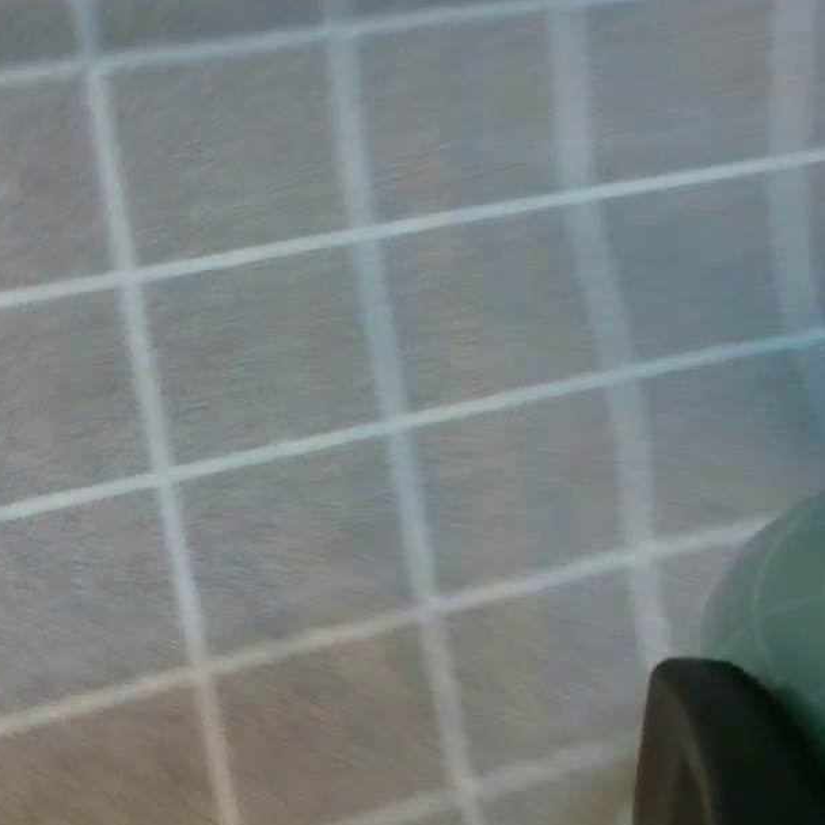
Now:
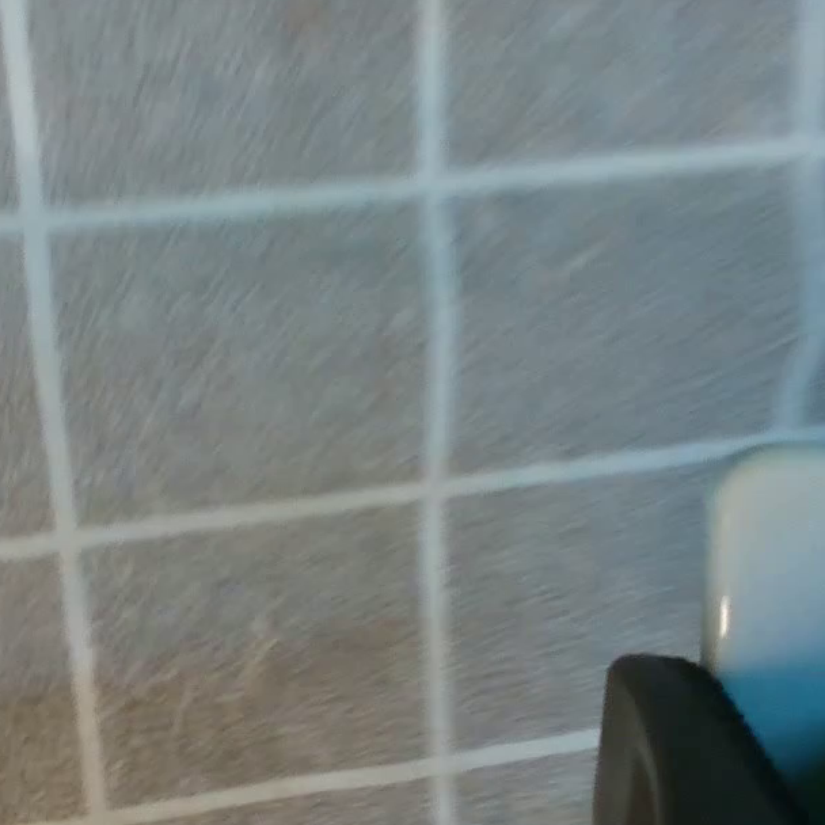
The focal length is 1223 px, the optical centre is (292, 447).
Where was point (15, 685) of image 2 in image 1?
out of view
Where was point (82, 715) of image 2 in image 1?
out of view
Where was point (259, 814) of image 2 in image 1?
out of view
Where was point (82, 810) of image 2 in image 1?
out of view
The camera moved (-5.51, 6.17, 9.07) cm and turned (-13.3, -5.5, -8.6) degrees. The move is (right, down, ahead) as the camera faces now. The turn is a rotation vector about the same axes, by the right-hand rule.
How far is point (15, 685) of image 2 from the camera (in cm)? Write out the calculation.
Match in image 1: out of view, so can't triangulate
Depth ≈ 15.4 cm
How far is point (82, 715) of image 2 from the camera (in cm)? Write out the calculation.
Match in image 1: out of view, so can't triangulate
Depth ≈ 15.7 cm
